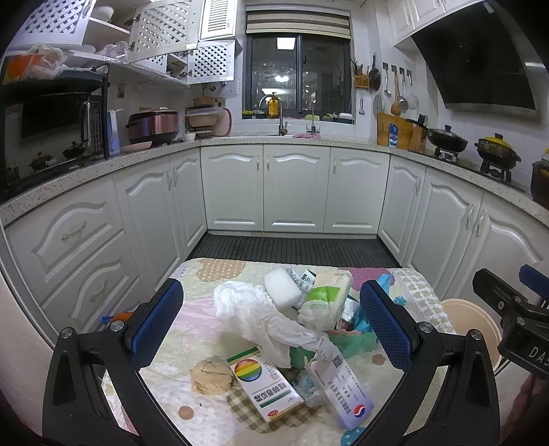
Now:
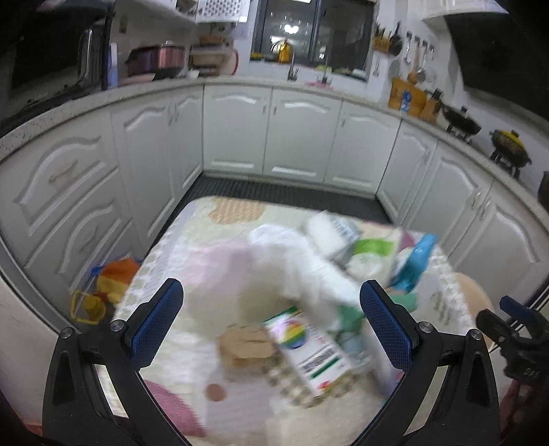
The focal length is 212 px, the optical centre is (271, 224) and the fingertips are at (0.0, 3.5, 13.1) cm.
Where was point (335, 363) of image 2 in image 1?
[285, 396]
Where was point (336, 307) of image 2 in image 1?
[285, 347]
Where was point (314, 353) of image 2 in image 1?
[266, 386]
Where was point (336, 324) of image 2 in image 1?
[284, 362]
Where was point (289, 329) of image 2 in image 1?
[247, 365]
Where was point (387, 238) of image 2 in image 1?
[336, 285]
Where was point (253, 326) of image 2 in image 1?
[216, 361]
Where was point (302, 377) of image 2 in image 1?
[256, 406]
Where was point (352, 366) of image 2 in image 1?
[302, 399]
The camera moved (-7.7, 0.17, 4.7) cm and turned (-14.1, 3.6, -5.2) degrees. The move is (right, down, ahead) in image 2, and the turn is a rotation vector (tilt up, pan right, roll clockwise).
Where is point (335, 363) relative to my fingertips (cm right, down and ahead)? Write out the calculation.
Same point in image 1: (285, 396)
Lens distortion: too large to triangulate
Depth ≈ 17.4 cm
Right of the camera ≈ 6.5 cm
Down from the camera ≈ 14.2 cm
Offset = (right, down, depth) - fingertips = (6.5, 14.2, 17.4) - (0.0, 3.5, 13.1) = (6.5, 10.7, 4.3) cm
Would closing now pinch that exact spot? no
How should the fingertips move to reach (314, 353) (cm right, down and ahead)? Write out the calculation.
Same point in image 1: (266, 386)
Lens distortion: too large to triangulate
Depth ≈ 18.3 cm
Right of the camera ≈ 4.4 cm
Down from the camera ≈ 13.1 cm
Offset = (right, down, depth) - fingertips = (4.4, 13.1, 18.3) - (0.0, 3.5, 13.1) = (4.4, 9.6, 5.2) cm
Would closing now pinch that exact spot? no
